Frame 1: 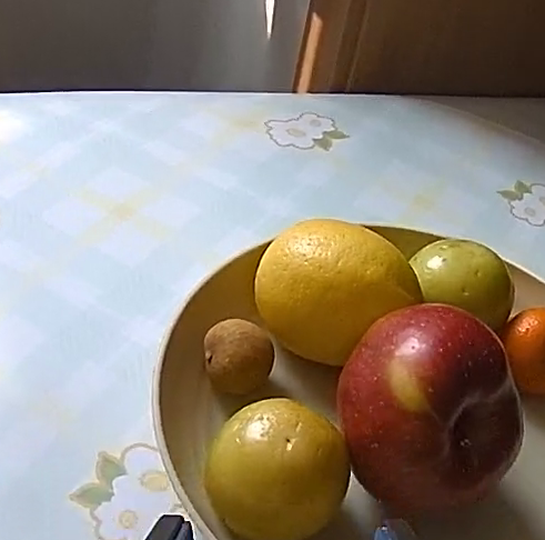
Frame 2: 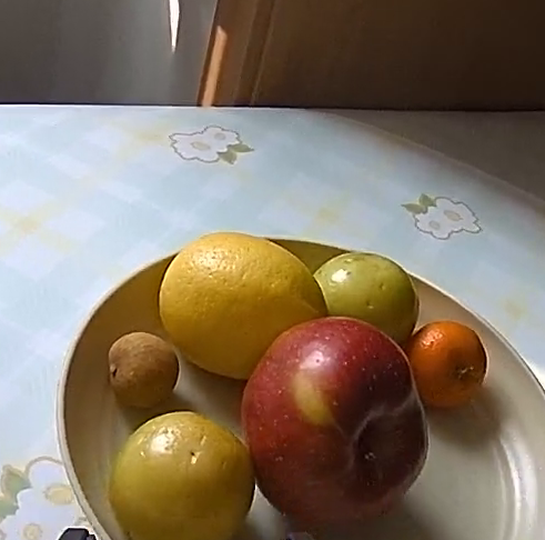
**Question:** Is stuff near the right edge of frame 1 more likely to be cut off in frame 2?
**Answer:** no

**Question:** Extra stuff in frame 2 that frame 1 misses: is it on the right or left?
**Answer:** right

